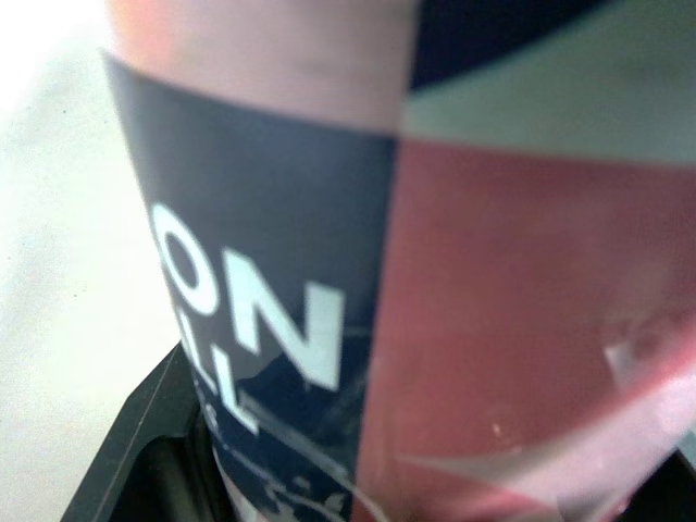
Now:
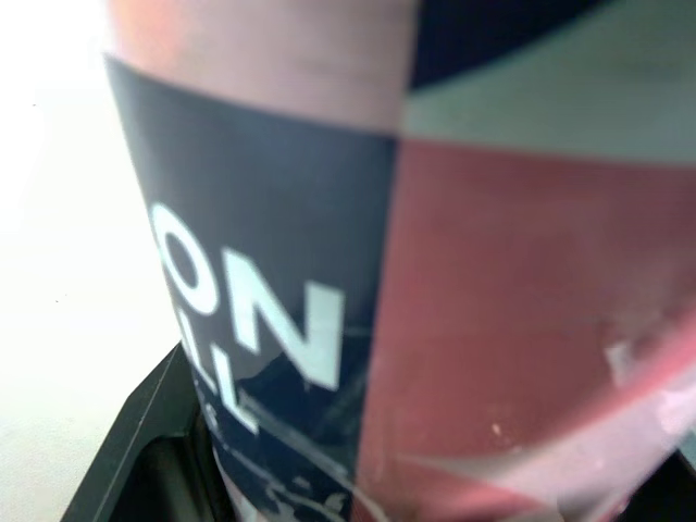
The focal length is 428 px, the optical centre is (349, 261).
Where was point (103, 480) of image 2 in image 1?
on the gripper
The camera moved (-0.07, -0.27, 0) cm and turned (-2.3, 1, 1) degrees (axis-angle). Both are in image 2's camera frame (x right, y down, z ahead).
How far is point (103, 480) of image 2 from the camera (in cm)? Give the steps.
Same point in image 1: it moves with the camera, so can't triangulate
Depth ≈ 5.7 cm
